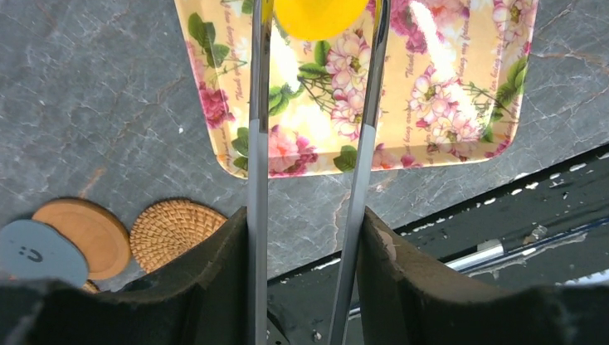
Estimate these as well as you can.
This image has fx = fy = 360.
Input: Distance of the surface at (402,259) from the lens?
(A) 4.5 cm (B) 18.4 cm (C) 9.1 cm
Output: (C)
Input: How far back from the lens is the surface at (56,272)?
(A) 123.2 cm (B) 18.3 cm (C) 65.3 cm (D) 34.6 cm
Output: (D)
Input: Quick one: the surface at (456,166) nearer the lens than the surface at (329,57)?
(A) No (B) Yes
Output: (A)
